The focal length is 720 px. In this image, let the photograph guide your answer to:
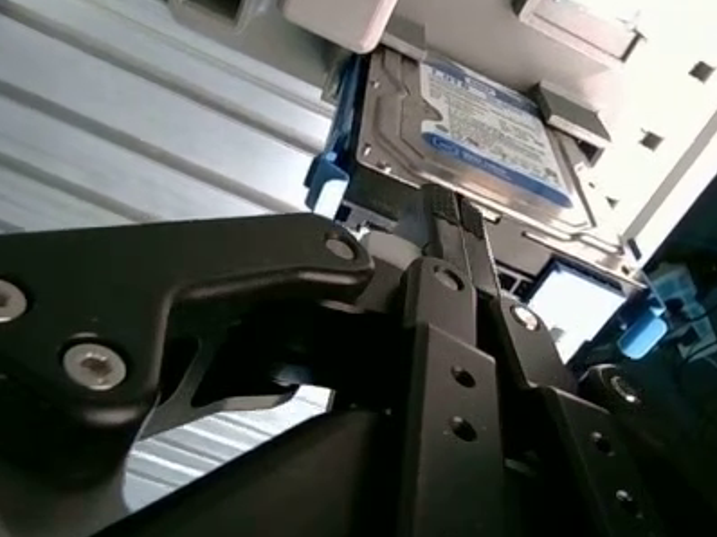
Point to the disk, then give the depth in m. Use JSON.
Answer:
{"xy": [481, 132], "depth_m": 0.263}

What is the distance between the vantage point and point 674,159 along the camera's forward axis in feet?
1.179

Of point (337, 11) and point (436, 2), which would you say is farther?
point (436, 2)

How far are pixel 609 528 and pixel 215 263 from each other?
0.058 meters

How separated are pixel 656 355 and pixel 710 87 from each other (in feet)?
3.871

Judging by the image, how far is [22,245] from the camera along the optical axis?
0.083m

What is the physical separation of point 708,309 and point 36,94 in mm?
1297

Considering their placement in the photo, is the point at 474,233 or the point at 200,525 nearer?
the point at 200,525

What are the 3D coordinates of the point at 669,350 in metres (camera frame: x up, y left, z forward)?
(-0.165, -0.626, 1.395)

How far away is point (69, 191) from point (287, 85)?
5.29 inches

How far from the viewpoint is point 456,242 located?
0.471 ft

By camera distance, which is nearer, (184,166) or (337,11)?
(337,11)

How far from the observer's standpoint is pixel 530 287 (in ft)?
0.721

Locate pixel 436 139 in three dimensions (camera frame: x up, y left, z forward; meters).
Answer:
(0.043, -0.026, 0.236)

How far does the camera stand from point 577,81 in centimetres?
33.5

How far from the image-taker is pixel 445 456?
0.078 m

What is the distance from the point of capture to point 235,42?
1.112 feet

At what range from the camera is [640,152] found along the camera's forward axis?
0.358m
